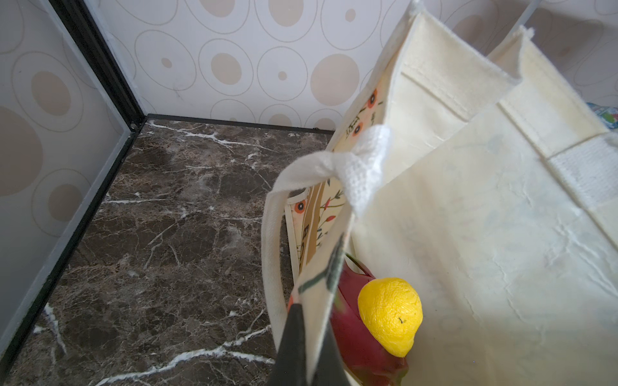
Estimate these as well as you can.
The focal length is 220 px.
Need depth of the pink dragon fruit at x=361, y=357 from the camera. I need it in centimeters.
about 21.6 cm
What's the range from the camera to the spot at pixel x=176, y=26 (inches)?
about 14.7 in
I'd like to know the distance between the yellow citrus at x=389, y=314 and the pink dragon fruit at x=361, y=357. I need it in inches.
about 2.6 in
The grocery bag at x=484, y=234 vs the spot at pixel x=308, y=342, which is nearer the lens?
the spot at pixel x=308, y=342
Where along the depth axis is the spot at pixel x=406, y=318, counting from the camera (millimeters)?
about 184 mm
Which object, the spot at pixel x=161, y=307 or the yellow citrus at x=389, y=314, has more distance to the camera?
the spot at pixel x=161, y=307
